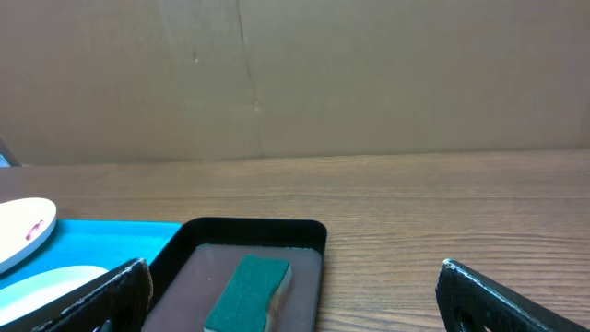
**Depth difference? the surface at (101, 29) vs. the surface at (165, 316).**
approximately 11.0 in

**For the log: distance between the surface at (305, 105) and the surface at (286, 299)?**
approximately 14.9 in

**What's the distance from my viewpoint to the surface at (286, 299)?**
approximately 12.1 in

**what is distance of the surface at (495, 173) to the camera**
approximately 19.5 in

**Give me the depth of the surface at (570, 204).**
approximately 15.8 in

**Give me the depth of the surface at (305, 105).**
approximately 23.1 in

